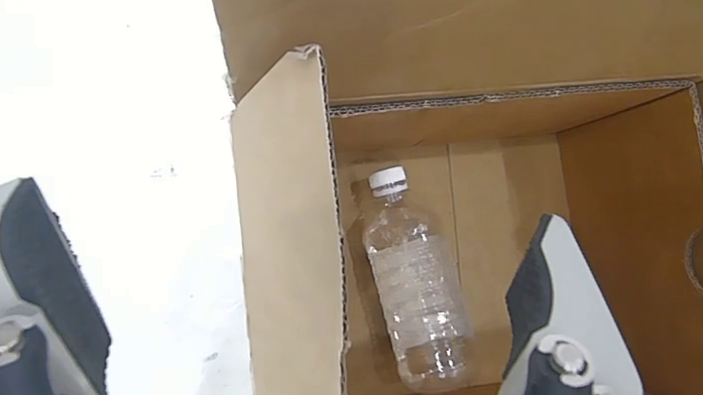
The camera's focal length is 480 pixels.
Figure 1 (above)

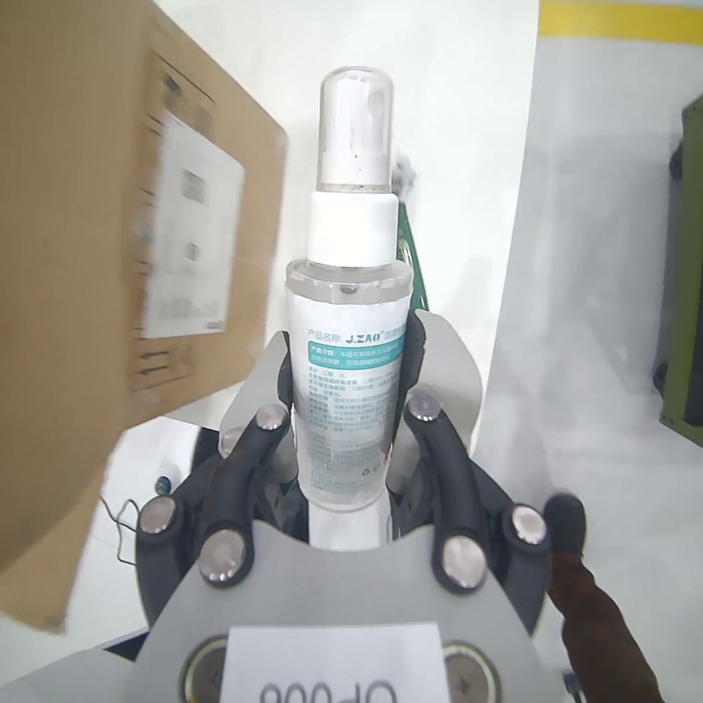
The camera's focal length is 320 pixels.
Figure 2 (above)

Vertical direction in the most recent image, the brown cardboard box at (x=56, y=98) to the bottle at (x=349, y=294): down.
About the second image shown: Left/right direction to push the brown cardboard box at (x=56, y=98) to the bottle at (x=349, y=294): right.
